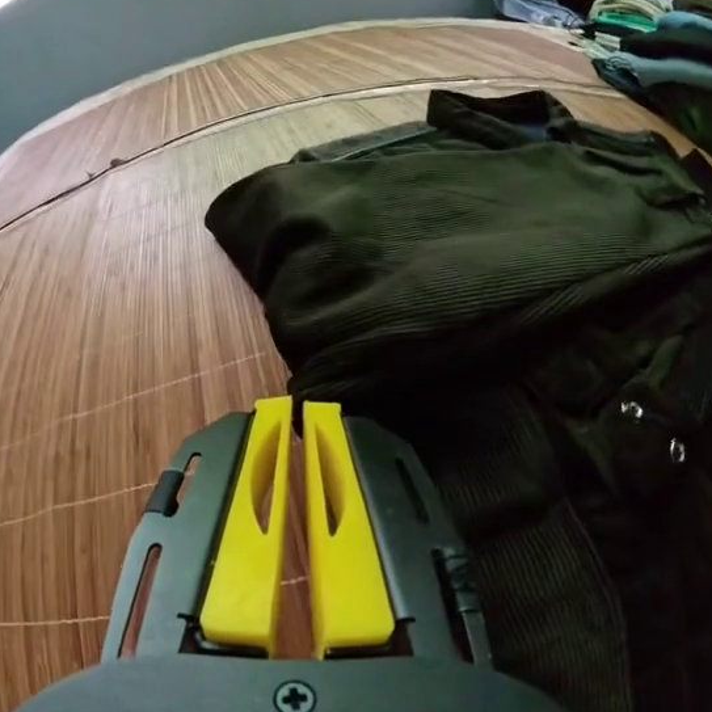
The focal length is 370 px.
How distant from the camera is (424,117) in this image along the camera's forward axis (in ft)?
1.811

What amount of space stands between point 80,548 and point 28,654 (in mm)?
107

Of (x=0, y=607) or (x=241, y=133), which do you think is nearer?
(x=0, y=607)

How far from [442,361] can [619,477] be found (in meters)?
0.134

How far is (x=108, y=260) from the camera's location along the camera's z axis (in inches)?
15.34

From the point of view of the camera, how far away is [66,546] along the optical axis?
0.652ft

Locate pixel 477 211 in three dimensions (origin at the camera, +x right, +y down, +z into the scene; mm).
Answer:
(120, -140, 344)

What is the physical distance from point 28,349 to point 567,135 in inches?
30.27

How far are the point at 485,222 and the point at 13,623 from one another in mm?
538

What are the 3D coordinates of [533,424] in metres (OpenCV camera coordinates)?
(0.115, 0.040, 0.225)

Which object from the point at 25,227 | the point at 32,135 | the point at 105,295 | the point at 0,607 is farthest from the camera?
the point at 32,135

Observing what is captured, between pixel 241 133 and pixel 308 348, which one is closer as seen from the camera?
pixel 308 348

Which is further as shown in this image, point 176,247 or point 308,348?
point 176,247

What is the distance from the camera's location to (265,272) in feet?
1.038

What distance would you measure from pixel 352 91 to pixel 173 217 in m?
0.477

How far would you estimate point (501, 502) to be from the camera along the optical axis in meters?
0.202

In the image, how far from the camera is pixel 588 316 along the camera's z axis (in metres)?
0.258

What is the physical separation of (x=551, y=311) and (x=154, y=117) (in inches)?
37.70

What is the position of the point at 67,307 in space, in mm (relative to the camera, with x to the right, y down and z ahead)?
(-331, -69, 349)

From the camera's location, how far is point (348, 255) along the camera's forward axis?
0.288 meters

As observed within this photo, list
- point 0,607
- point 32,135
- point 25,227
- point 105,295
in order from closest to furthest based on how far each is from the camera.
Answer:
point 0,607
point 105,295
point 25,227
point 32,135

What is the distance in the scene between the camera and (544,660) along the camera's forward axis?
14.8cm

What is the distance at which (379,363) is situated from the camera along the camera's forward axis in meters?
0.234
